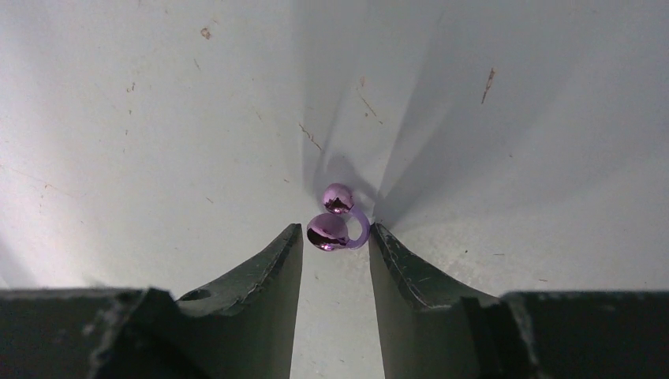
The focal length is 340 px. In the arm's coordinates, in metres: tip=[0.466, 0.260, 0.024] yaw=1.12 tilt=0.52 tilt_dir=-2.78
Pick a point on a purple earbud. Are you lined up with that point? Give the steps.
Purple earbud: at (326, 228)
Where the gripper would land: (336, 229)
Offset right in the picture: about -0.003 m
Offset up in the picture: about 0.003 m
Picture right, in the arm's axes = (cos(yaw), sin(yaw)) = (cos(1.12), sin(1.12)) = (0.436, 0.900)
Picture up, in the arm's axes = (-sin(yaw), cos(yaw)) = (-0.900, 0.436)
Move = offset right * picture right + offset up * picture up = -0.003 * (0.436, 0.900) + 0.003 * (-0.900, 0.436) = (-0.004, -0.001) m
Goal = tip + move = (0.466, 0.260) + (-0.004, -0.001) = (0.462, 0.259) m
Distance to move = sqrt((-0.004)^2 + (-0.001)^2) = 0.004 m
Lined up (within 0.02 m)? 0.004 < 0.02, so yes
